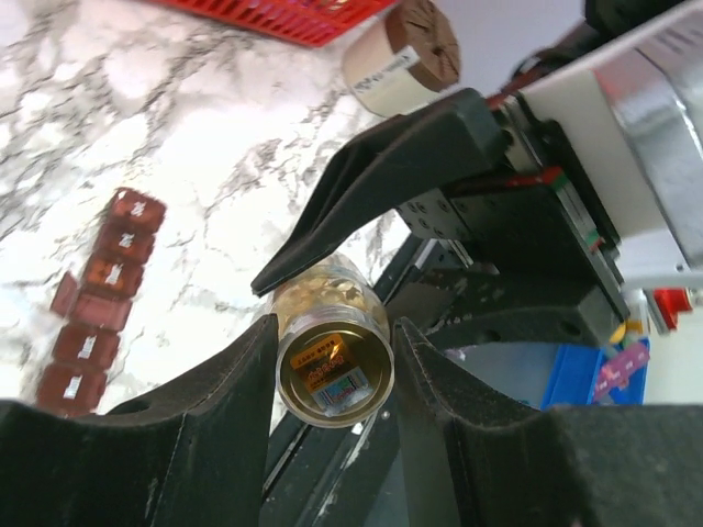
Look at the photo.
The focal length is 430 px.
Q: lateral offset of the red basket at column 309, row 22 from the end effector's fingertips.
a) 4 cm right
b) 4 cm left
b
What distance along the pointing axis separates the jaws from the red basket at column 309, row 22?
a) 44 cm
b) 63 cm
a
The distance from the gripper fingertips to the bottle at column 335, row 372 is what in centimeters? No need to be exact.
2 cm
